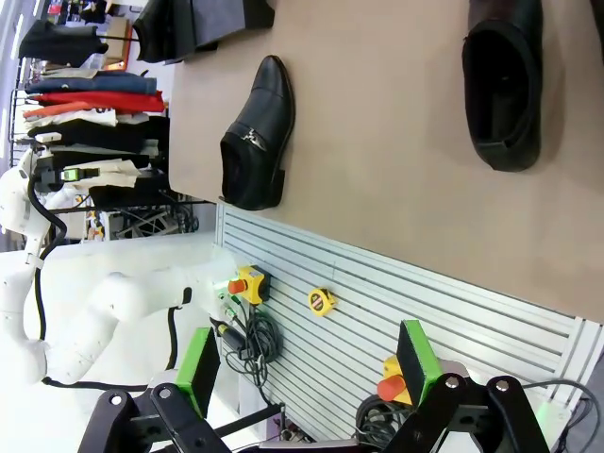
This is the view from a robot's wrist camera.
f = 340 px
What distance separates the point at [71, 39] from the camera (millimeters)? Around 1342 mm.
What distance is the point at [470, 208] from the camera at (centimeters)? About 35.7 cm.
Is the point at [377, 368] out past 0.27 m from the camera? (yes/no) yes
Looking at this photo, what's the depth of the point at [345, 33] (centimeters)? I'd say 45.4 cm.
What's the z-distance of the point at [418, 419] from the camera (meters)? It's roughly 0.082 m from the lens.
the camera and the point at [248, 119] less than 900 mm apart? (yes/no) yes
